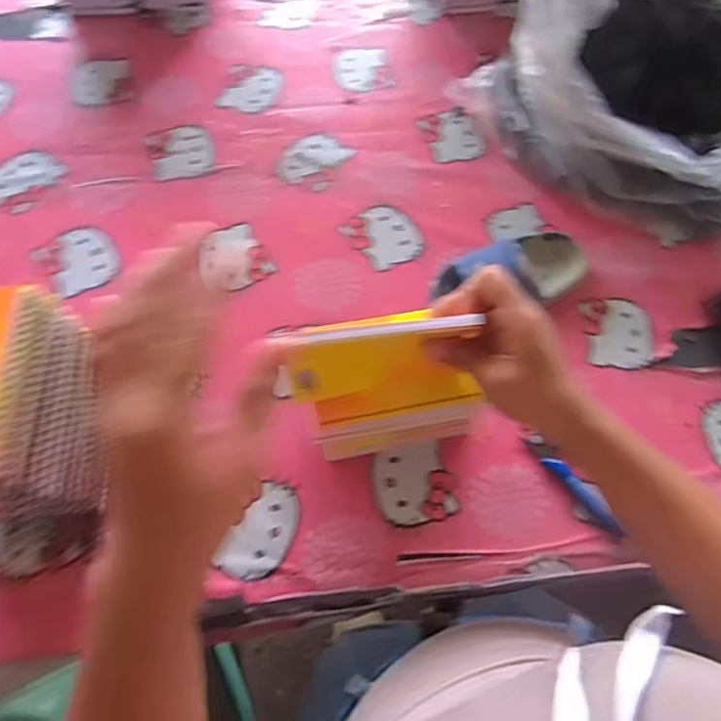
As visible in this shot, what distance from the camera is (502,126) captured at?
619 mm

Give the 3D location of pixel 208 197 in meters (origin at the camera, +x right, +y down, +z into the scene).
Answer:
(-0.167, -0.185, 0.611)

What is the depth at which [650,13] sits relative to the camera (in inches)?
21.67

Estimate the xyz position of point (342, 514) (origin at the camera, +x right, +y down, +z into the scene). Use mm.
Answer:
(-13, 132, 496)

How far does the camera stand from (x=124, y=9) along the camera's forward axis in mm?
696

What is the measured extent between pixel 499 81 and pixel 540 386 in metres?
0.454

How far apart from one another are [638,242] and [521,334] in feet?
1.102

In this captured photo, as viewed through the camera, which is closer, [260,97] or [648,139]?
[648,139]

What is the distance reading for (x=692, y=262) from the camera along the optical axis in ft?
1.890

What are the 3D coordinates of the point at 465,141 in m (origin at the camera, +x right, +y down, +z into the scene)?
(0.130, -0.267, 0.630)

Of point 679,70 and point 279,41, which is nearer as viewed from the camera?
point 679,70

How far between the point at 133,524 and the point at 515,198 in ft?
1.701

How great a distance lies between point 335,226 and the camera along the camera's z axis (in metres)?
0.597

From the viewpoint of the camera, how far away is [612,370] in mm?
533

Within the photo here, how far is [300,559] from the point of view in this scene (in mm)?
478

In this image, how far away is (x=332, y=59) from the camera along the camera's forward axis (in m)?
0.674

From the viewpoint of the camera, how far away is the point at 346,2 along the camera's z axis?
715mm

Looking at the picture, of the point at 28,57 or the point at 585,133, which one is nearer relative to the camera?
the point at 585,133

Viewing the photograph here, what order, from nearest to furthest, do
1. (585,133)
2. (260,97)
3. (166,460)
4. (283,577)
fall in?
1. (166,460)
2. (283,577)
3. (585,133)
4. (260,97)

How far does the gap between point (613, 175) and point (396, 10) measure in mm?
388

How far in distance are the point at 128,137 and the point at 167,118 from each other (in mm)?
50

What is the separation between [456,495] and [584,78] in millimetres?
439

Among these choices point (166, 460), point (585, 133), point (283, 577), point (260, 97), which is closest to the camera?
point (166, 460)
